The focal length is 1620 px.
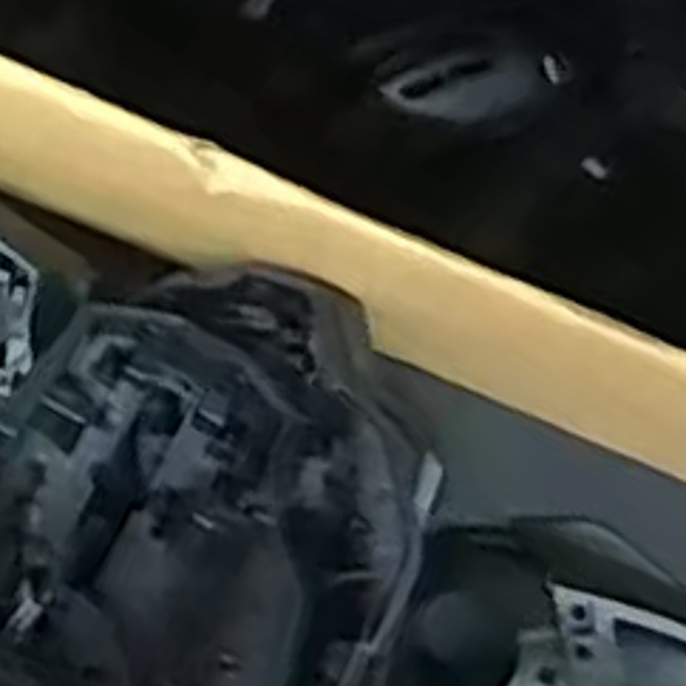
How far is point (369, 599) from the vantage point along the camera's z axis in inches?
13.24

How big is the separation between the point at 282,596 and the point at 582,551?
11.5cm

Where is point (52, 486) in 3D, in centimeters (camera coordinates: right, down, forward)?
(-6.3, 3.1, 35.3)

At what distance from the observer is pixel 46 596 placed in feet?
1.116

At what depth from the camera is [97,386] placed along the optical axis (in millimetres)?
359

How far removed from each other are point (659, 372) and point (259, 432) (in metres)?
0.087

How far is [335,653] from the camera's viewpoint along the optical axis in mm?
337

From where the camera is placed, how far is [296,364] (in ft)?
1.254

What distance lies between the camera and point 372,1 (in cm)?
66.7

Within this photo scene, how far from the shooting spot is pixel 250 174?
13.96 inches

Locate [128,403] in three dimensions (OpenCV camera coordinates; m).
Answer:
(-0.047, 0.014, 0.360)

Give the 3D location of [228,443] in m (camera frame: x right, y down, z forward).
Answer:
(-0.025, 0.022, 0.362)

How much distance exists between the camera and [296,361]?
38.2cm

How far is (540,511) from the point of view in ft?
1.390
